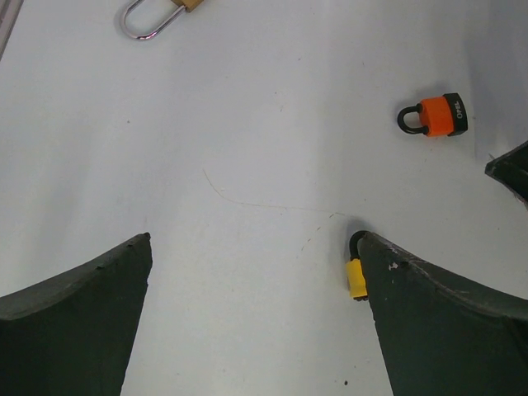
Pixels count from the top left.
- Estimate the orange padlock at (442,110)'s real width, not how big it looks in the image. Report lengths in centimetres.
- 4.2 cm
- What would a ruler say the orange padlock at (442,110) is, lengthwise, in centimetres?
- 7.1 cm
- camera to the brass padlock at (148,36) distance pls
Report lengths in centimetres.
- 38.5 cm
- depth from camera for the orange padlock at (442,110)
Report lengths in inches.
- 15.1 in
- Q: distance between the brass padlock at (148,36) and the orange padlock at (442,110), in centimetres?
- 33.0 cm
